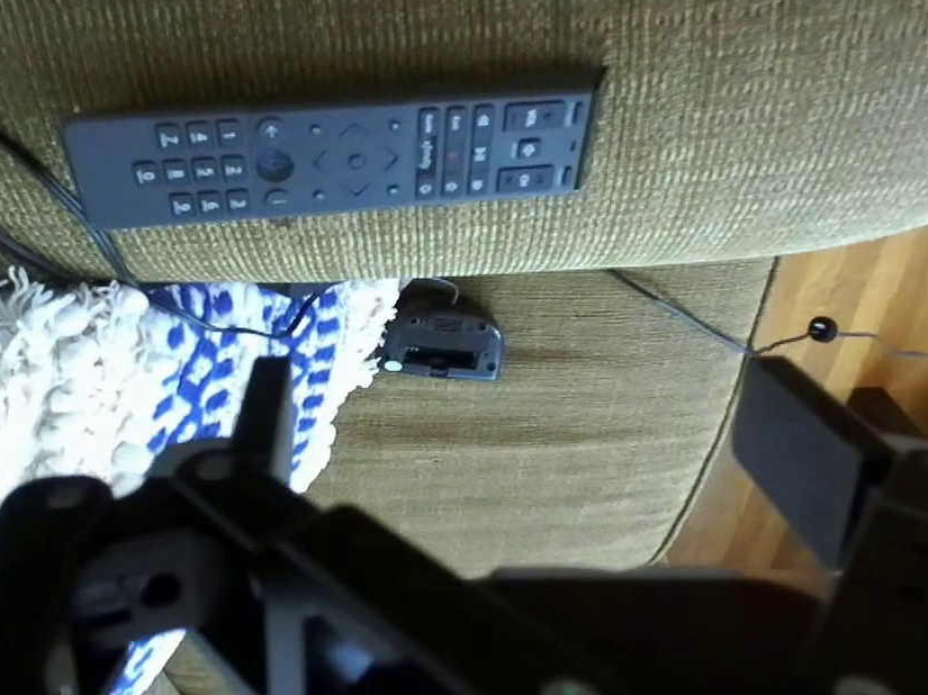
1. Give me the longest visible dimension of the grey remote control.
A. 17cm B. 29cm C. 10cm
A. 17cm
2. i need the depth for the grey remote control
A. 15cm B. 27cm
B. 27cm
